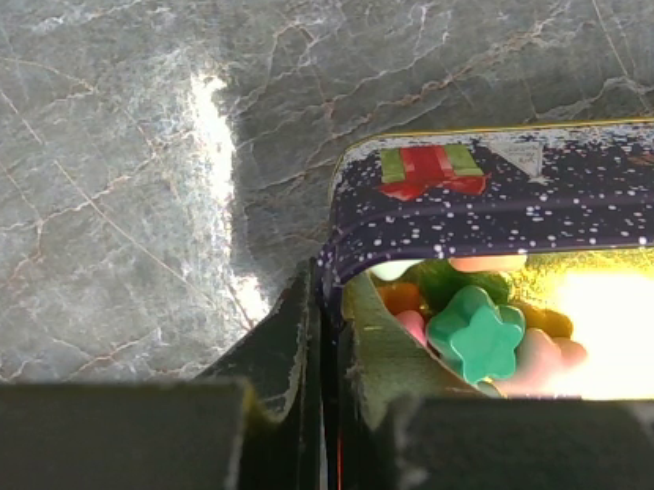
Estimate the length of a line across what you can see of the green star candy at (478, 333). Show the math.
Actual span ≈ 2.3 cm
Endpoints: (448, 304), (514, 367)
Span in the image = √((514 - 448)² + (367 - 304)²) = 91 px
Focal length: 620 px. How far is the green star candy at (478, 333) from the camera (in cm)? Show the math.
Depth = focal length · actual span / span in the image = 620 · 2.3 / 91 = 15.7 cm
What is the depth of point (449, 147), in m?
0.138
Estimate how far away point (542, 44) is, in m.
0.161
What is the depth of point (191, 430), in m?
0.032
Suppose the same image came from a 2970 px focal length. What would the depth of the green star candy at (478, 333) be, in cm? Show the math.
Depth = focal length · actual span / span in the image = 2970 · 2.3 / 91 = 75.1 cm
